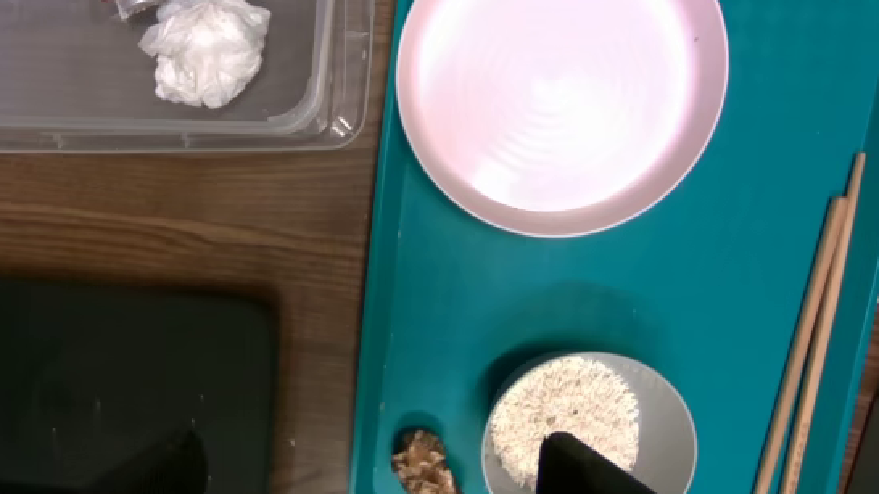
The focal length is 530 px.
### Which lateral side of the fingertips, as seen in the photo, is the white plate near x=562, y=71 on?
right

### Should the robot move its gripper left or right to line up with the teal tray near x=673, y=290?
right

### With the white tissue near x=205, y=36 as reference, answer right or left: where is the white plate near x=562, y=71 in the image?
right

